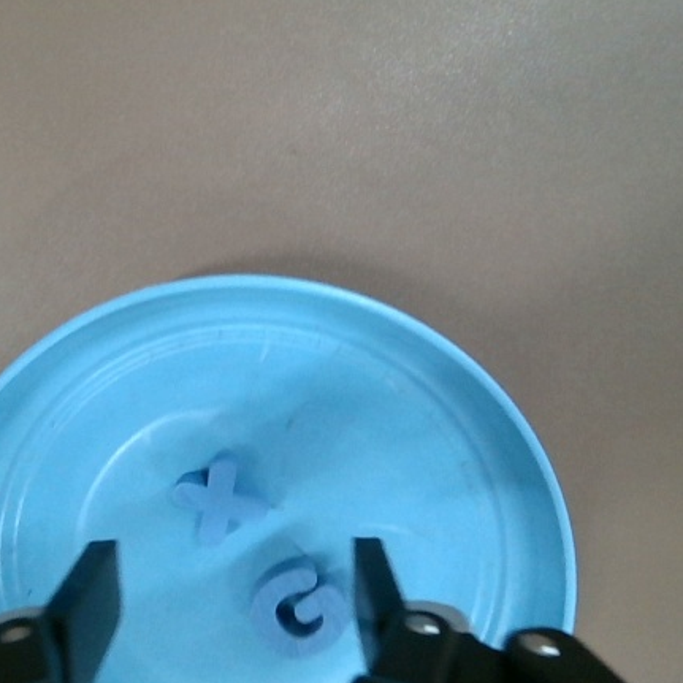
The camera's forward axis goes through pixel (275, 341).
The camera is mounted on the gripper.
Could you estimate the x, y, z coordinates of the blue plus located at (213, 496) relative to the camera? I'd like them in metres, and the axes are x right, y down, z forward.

(-0.020, 0.049, 0.195)

